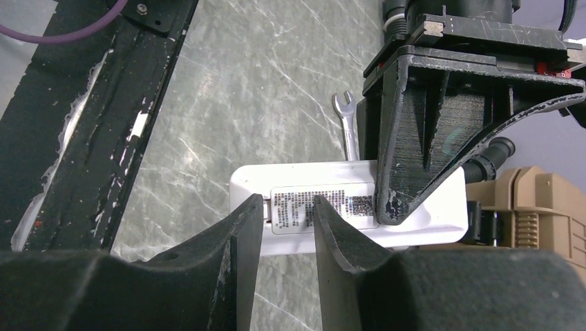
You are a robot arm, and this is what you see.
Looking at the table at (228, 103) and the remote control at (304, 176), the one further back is the table.
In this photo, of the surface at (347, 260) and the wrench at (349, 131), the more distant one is the wrench at (349, 131).
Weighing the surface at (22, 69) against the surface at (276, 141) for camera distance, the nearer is the surface at (22, 69).
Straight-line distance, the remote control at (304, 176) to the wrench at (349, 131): 35.7 centimetres.
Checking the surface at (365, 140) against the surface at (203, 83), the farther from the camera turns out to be the surface at (203, 83).
